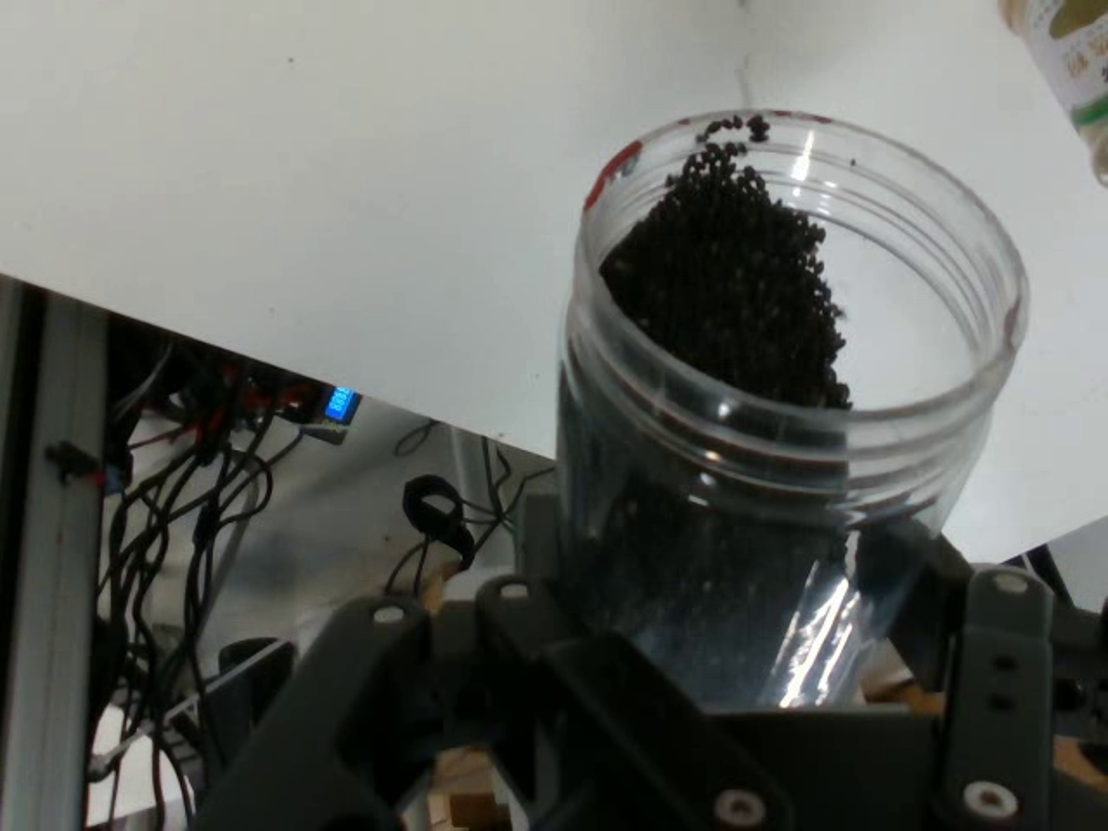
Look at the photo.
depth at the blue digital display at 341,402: 855 mm
